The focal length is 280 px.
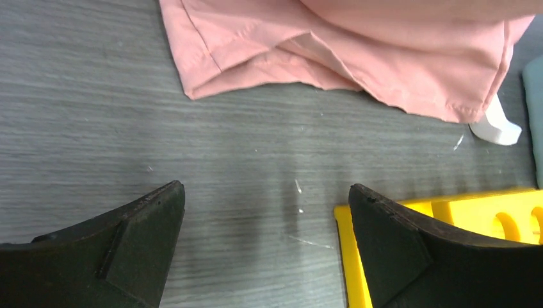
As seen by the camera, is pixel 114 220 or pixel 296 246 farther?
pixel 296 246

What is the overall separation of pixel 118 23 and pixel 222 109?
88mm

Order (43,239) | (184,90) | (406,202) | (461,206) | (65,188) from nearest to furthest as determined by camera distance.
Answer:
(43,239) → (461,206) → (65,188) → (184,90) → (406,202)

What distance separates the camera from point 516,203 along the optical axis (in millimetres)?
144

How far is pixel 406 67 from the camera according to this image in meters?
0.25

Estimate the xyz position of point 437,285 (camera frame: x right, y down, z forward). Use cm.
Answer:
(4.3, 3.4, 7.1)

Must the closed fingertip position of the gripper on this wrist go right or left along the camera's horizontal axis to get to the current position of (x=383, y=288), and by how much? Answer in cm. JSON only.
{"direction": "right", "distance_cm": 4.6}

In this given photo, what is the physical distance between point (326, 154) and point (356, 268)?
0.276 ft

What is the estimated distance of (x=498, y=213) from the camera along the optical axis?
0.459ft

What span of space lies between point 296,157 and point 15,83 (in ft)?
0.58

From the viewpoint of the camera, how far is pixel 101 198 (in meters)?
0.16

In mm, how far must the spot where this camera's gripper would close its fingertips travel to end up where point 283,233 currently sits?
55

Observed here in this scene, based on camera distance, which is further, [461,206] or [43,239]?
[461,206]

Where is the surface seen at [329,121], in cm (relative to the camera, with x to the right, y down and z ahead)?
(4.7, -2.8, 22.5)

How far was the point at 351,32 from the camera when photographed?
0.23m

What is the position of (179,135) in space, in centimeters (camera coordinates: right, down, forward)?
(-6.0, -1.3, 18.0)

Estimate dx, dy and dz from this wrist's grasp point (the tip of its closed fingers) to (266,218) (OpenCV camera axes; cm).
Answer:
(-0.1, 2.5, 3.8)

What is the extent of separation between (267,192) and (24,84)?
0.16 m

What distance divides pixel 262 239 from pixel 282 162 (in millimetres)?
55

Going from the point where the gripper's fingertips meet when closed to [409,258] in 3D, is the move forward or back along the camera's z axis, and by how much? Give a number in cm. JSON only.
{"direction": "back", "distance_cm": 6.5}

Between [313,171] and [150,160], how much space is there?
11.4cm

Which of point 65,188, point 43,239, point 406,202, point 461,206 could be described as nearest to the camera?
point 43,239

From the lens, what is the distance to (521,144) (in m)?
0.31

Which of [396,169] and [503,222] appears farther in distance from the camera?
[396,169]

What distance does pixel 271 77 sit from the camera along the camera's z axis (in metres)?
0.20

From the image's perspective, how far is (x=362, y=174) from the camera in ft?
0.74

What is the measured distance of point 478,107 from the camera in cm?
26.0
